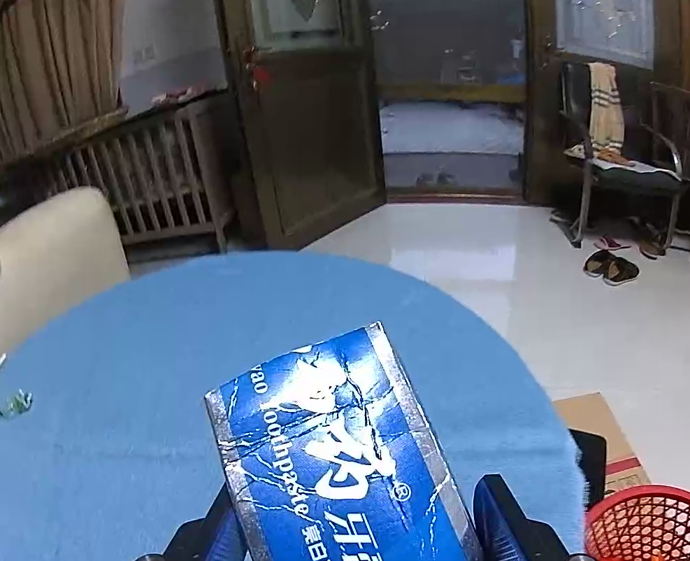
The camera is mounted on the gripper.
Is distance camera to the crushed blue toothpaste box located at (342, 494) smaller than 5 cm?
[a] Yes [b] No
[b]

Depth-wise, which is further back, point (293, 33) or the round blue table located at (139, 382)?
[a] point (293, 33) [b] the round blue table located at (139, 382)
[a]

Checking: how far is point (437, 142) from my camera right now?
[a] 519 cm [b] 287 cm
[b]

